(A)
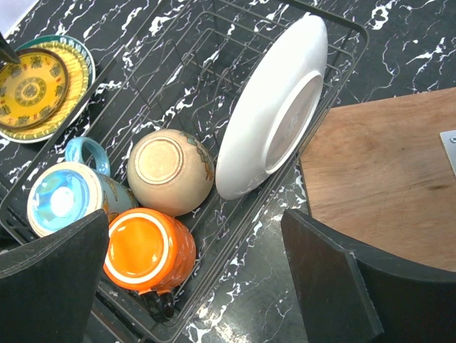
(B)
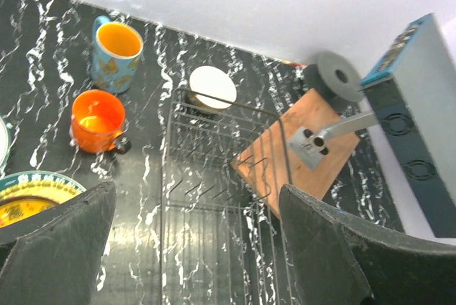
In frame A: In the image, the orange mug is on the left.
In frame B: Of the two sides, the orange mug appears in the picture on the left.
